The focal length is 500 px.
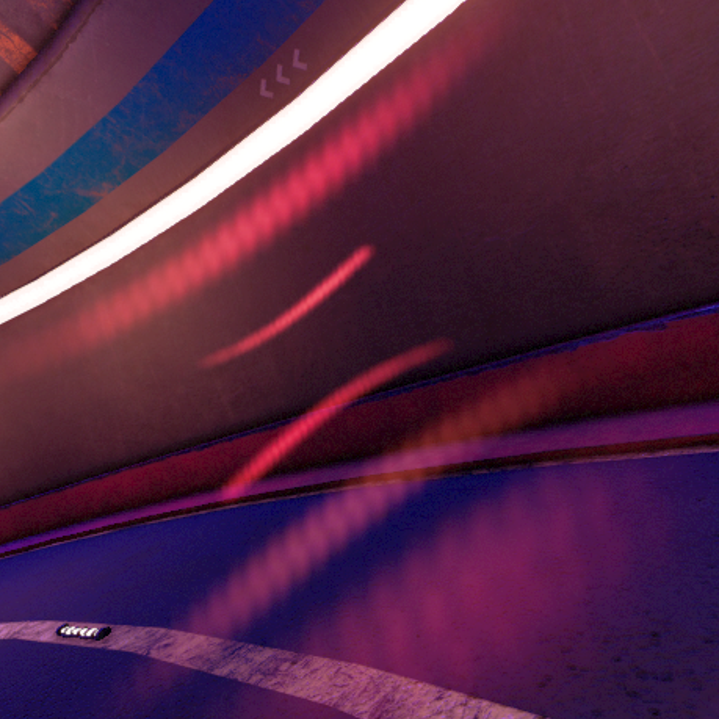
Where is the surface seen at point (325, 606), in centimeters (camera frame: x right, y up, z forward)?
(-38, -258, 524)

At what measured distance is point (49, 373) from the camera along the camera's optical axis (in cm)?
1662

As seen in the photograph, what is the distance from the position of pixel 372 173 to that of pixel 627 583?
29.7 ft

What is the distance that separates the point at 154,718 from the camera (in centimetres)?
414

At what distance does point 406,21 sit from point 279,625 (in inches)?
427

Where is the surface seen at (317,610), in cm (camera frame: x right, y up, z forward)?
(-47, -261, 522)

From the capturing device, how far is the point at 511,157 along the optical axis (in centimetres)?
929

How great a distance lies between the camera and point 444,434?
10.5 meters

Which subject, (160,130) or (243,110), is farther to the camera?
(160,130)

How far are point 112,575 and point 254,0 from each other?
11.8 m

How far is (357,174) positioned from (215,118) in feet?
13.6

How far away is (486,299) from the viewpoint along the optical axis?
1008cm

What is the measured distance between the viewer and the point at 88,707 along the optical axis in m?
4.61

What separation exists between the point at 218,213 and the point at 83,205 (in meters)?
4.76

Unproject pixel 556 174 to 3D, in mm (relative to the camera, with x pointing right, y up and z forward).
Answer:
(3292, 3145, 8902)

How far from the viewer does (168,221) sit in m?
14.6

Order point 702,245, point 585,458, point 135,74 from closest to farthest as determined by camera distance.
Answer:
point 585,458 < point 702,245 < point 135,74

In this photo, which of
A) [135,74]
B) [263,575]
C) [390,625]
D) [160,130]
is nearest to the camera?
[390,625]

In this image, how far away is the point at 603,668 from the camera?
3.35 meters

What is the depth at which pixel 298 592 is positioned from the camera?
577 centimetres

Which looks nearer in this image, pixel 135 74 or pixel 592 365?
pixel 592 365

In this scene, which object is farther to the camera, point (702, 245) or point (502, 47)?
point (502, 47)

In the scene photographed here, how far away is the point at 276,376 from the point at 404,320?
4.09 metres
